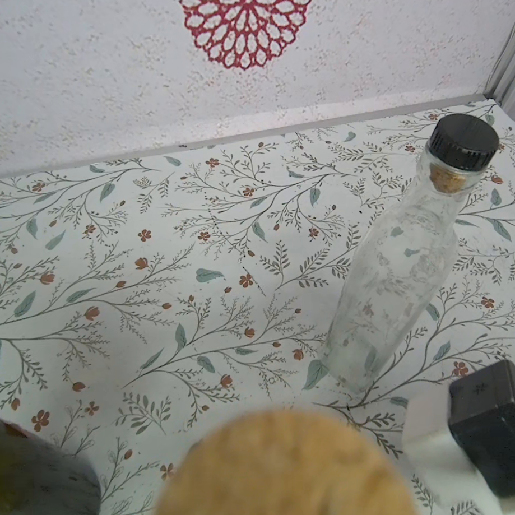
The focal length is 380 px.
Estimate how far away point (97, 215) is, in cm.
47.6
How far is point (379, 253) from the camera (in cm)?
24.5
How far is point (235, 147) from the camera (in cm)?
55.5
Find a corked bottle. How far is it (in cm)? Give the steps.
Position in the image: (404, 258)
Edge pixels: (371, 226), (447, 274)
Span in the image = √((447 - 371)² + (274 - 226)²) = 90 px
Real span ≈ 5.6 cm
Distance = focal length × real span / span in the image = 380 × 5.6 / 90 = 23.6 cm
